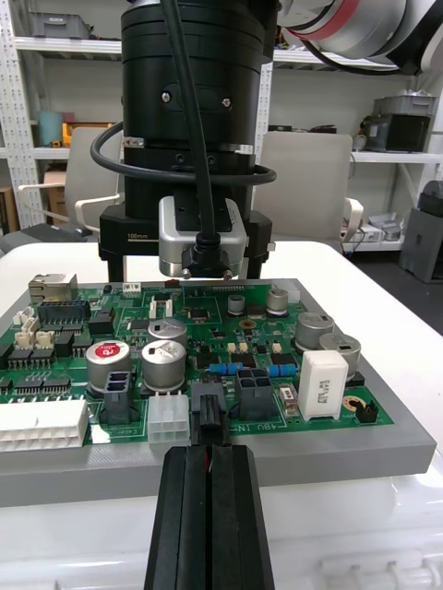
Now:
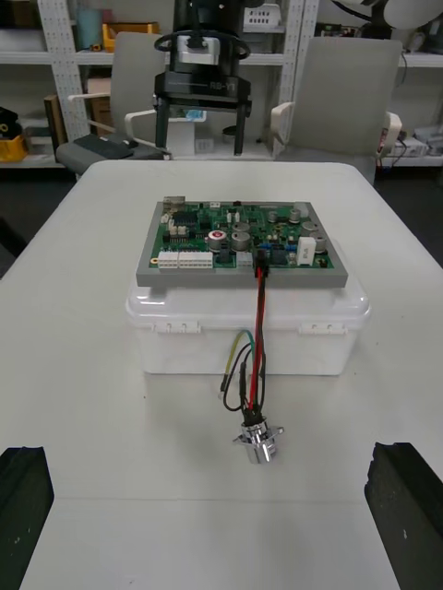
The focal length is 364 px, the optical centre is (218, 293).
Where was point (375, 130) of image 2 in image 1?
[335, 216]
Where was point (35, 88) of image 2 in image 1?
out of view
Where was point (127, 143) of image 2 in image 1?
[80, 231]
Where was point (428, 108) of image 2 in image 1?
[379, 198]
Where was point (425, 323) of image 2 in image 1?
out of view
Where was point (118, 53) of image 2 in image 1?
[74, 145]
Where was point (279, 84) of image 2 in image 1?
hidden
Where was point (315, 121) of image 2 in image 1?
[276, 206]
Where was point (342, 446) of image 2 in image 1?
out of view
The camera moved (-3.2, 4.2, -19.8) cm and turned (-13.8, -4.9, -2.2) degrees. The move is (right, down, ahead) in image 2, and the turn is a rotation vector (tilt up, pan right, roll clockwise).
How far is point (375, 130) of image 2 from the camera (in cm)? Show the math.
In image 1: (335, 216)
Lens distortion: small
With the camera's turn undone = (335, 216) rotated by (13.8, 4.9, 2.2) degrees = (388, 119)
Shift in x = 388 - 375 = 13 px
Pixels from centre = 388 - 218 = 170 px
Depth = (focal length * move right - pixels from centre * move ahead) / shift = (364 * (-3.2) - 170 * (-19.8)) / 13 = (-1164.8 - (-3366)) / 13 = 2201.2 / 13 = 169.3 cm
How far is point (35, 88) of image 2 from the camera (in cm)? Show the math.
In image 1: out of view, so can't triangulate
Depth ≈ 250.3 cm
